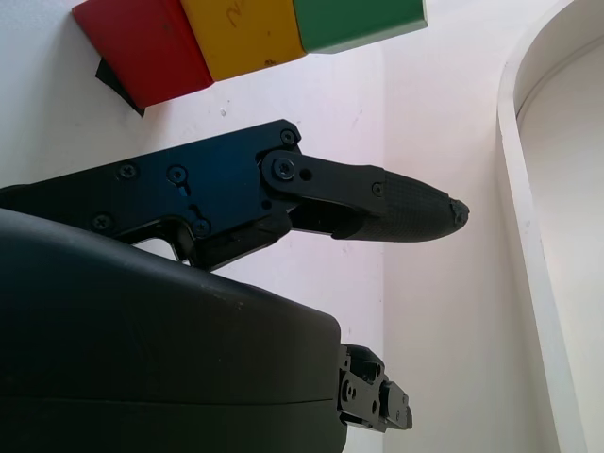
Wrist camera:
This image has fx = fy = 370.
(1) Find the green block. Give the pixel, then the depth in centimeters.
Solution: (x=354, y=19), 14 centimetres
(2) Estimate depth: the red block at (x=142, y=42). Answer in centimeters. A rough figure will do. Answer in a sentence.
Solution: The picture puts the red block at (x=142, y=42) at a depth of 16 centimetres.
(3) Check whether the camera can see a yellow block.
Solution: yep
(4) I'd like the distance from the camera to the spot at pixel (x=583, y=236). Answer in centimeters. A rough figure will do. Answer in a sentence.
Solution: Looking through the camera, the spot at pixel (x=583, y=236) is about 69 centimetres away.
